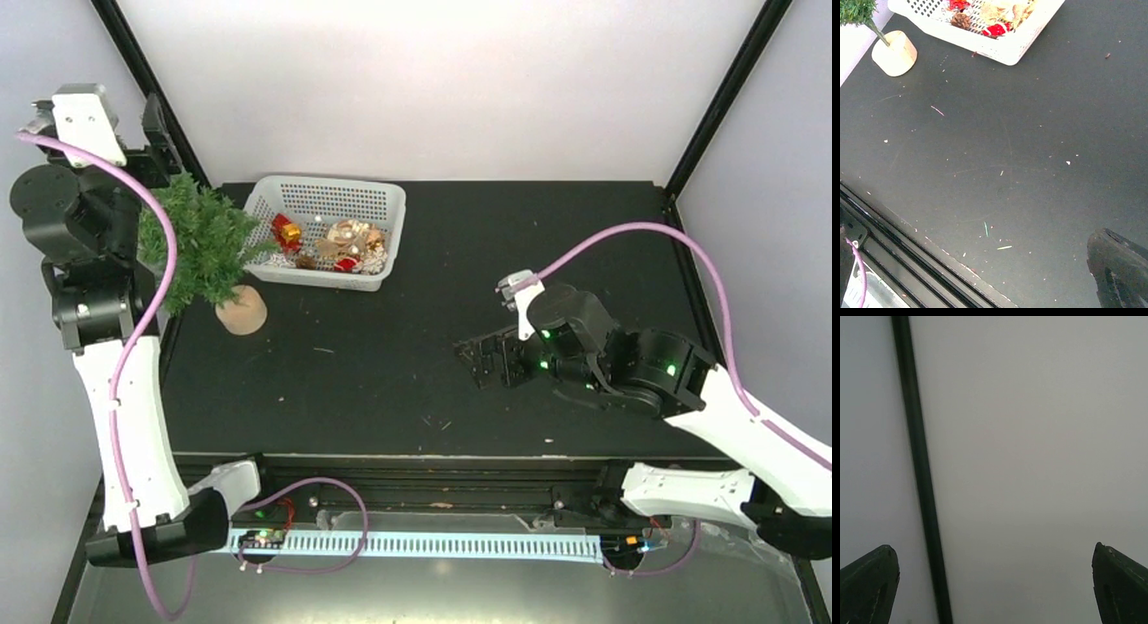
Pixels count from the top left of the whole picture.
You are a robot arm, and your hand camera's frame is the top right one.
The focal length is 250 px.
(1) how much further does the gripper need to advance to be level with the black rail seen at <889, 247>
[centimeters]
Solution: 25.8 centimeters.
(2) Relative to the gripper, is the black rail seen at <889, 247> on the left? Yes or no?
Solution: Yes.
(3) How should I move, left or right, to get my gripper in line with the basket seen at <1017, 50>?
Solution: Right.
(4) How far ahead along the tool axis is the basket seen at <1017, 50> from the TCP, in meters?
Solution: 0.415 meters.
